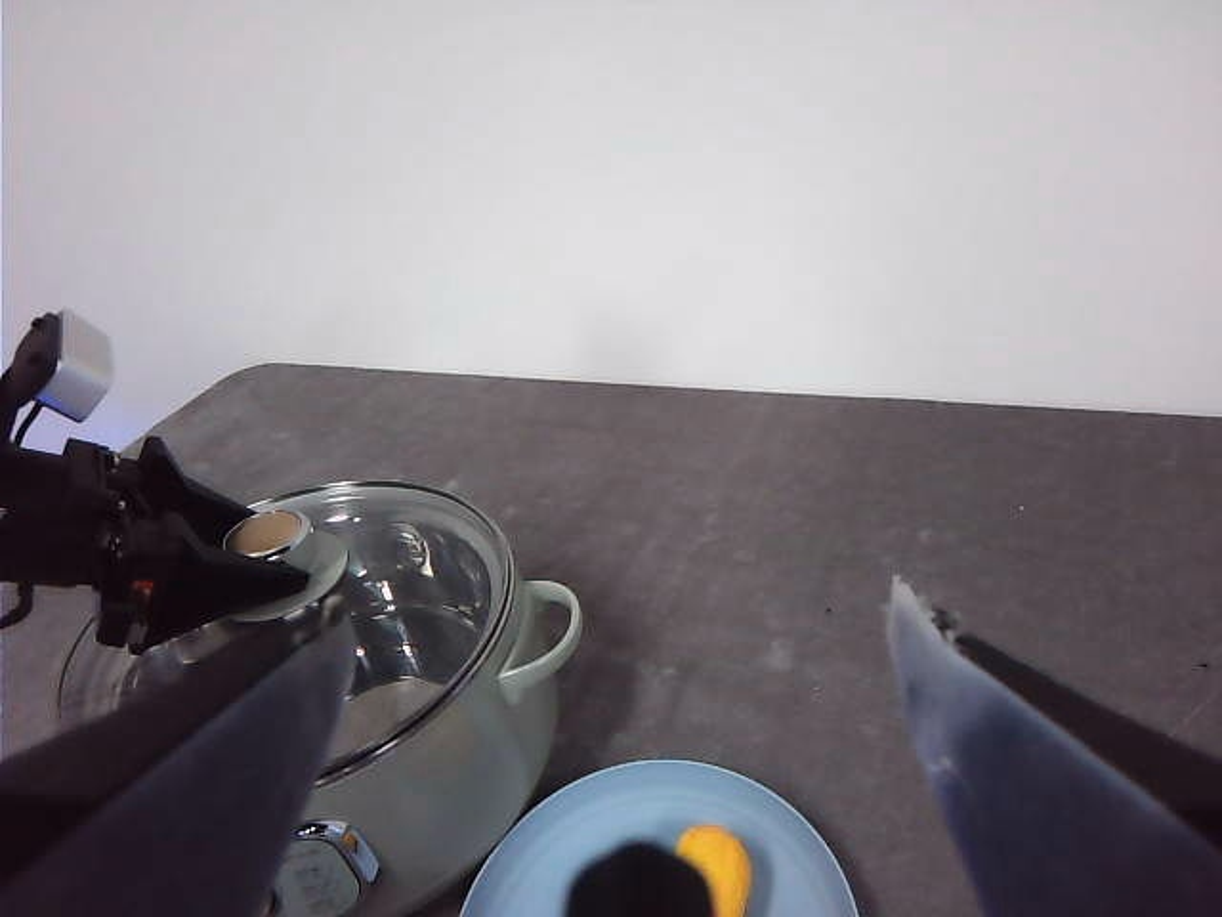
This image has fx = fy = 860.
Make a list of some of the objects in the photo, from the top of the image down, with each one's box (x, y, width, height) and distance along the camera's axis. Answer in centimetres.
1. gray cooking pot: [59, 481, 523, 436]; 41.1 cm
2. blue plate: [462, 760, 395, 157]; 46.0 cm
3. yellow toy food: [676, 825, 76, 92]; 42.2 cm

